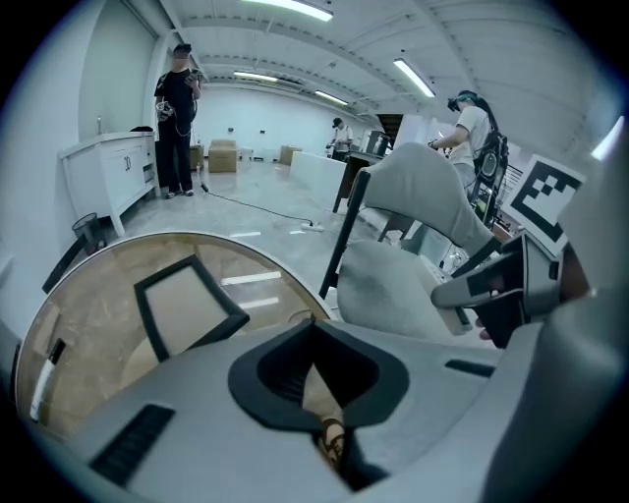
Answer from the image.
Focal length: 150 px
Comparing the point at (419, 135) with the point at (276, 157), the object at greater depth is the point at (276, 157).
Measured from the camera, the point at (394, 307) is 0.24 m away.
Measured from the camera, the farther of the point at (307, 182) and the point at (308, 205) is the point at (307, 182).
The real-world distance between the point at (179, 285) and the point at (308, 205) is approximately 1.76 m.
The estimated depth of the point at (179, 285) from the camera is 0.17 m.
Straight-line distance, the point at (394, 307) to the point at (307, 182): 2.88 m.
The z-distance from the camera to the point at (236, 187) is 1.94 m.
